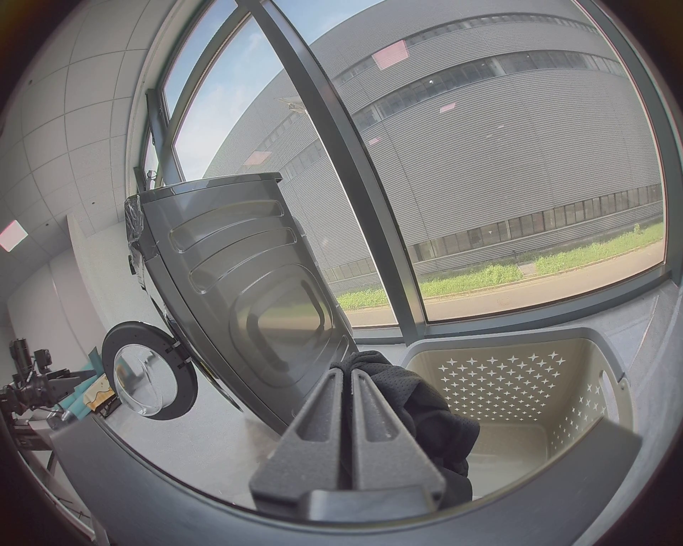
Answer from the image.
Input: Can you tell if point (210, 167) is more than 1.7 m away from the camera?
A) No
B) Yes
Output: A)
